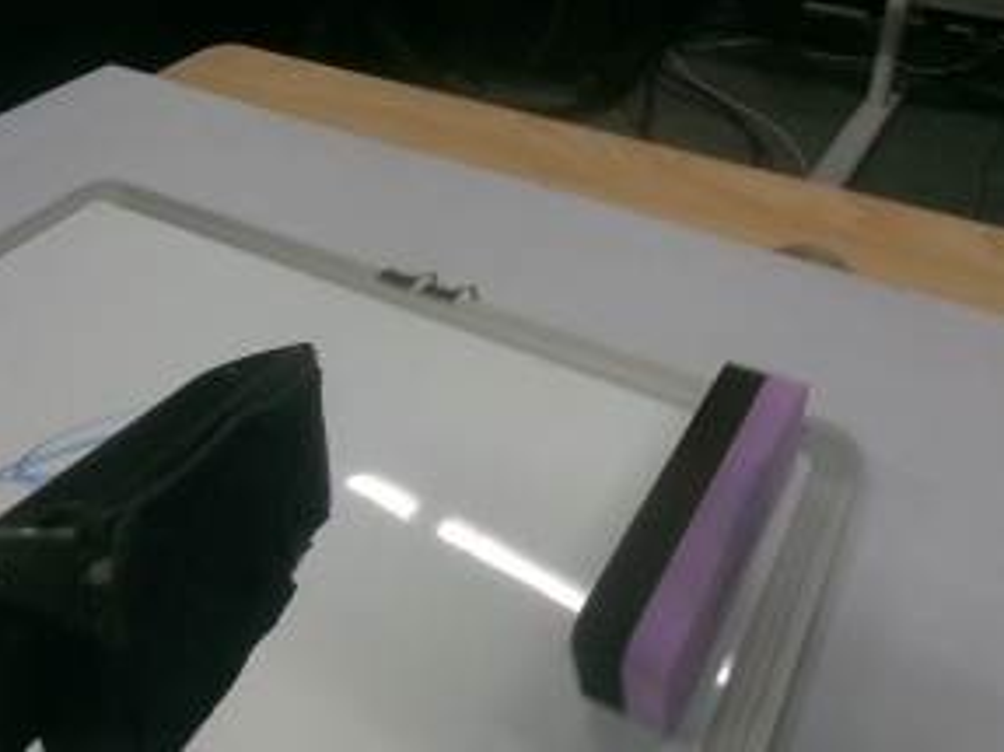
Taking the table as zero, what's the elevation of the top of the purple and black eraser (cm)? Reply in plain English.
Its top is 5.9 cm up.
